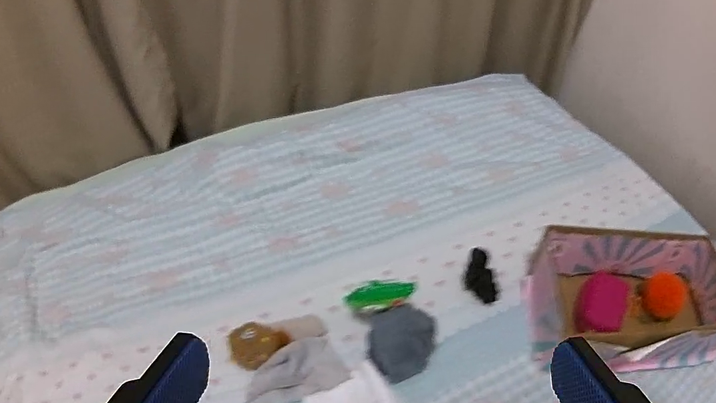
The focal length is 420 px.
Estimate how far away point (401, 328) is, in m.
0.472
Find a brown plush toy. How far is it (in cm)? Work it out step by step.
Pixel: (253, 341)
Opposite edges: (242, 324), (269, 358)
Apparent size = √((269 - 242)² + (358 - 324)²) = 43 px
Physical size ≈ 5.4 cm
Depth = focal length · physical size / apparent size = 420 · 5.4 / 43 = 52.7 cm
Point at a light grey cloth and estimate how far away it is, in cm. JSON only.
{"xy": [301, 368], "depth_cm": 48.3}
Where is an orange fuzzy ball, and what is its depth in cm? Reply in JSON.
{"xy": [665, 293], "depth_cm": 50.6}
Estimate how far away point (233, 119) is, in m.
0.843
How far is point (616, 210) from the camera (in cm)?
70.1
